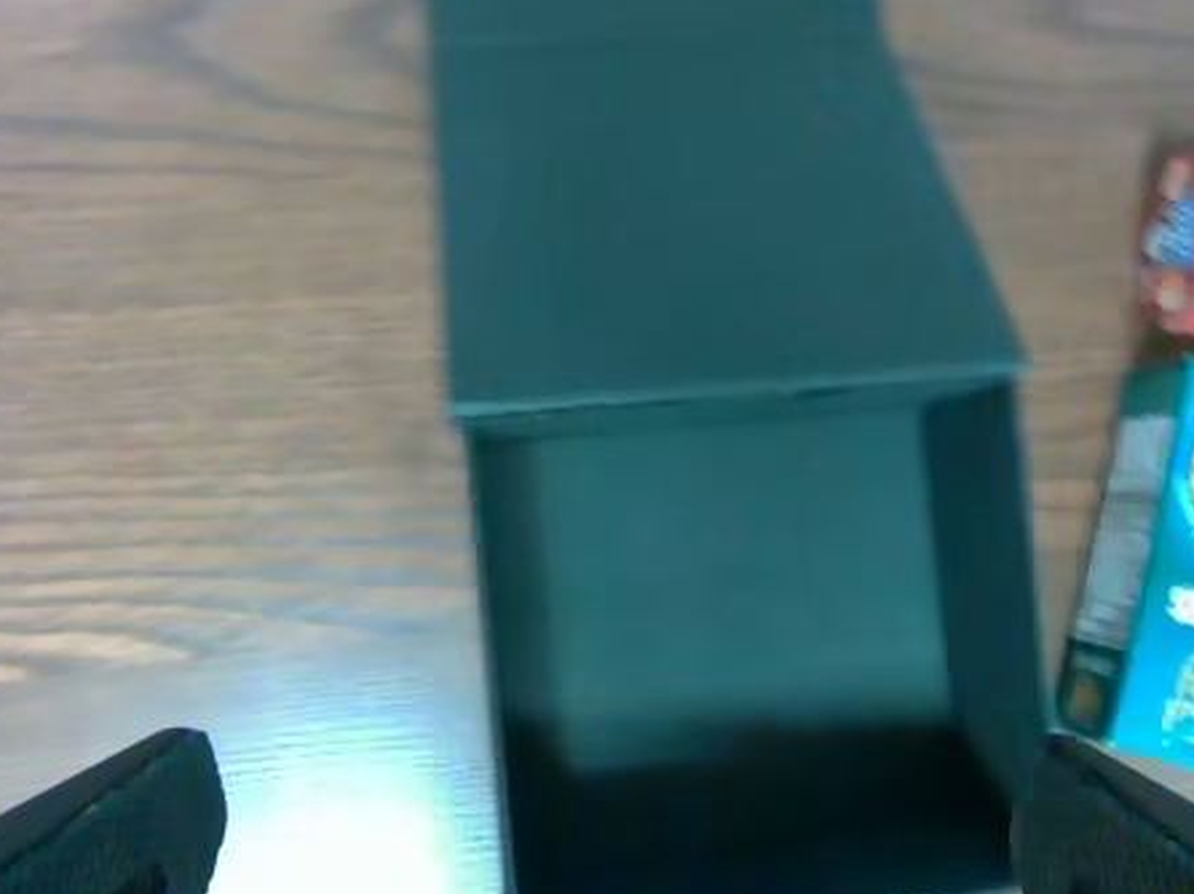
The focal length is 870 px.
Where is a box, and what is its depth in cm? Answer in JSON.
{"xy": [740, 357], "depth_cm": 29.6}
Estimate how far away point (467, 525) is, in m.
0.360
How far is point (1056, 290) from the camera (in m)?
0.391
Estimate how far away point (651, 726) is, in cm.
36.4
